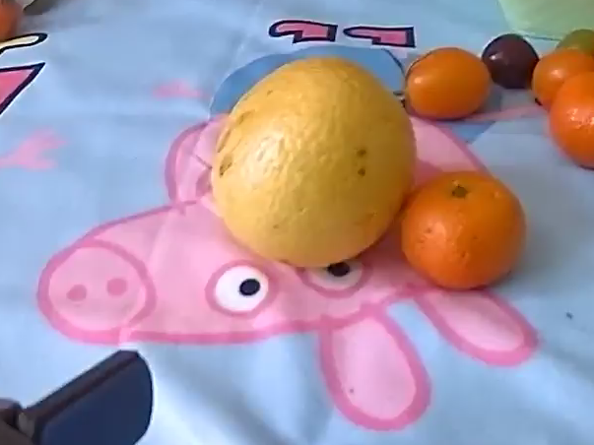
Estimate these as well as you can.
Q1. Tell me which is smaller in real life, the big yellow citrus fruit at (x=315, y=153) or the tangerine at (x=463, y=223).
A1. the tangerine

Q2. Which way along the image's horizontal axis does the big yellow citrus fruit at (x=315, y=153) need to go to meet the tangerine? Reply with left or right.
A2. right

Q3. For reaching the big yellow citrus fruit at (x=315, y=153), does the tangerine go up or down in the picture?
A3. up

